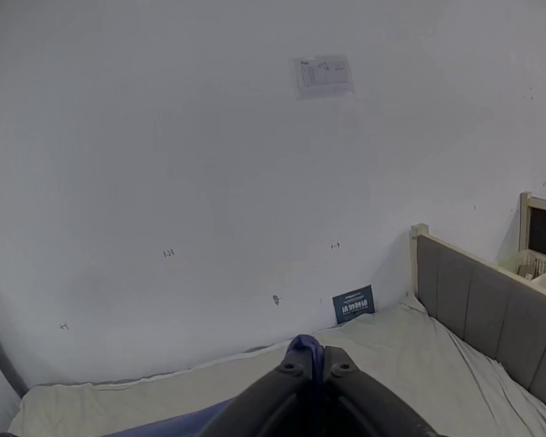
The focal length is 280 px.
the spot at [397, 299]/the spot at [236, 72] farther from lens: spot at [397, 299]
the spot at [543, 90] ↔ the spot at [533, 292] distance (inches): 61.4
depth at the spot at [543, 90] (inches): 39.5
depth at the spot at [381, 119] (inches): 37.7
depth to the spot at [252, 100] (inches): 35.4
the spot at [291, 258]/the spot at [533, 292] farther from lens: spot at [291, 258]
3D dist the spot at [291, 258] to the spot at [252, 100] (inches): 23.1
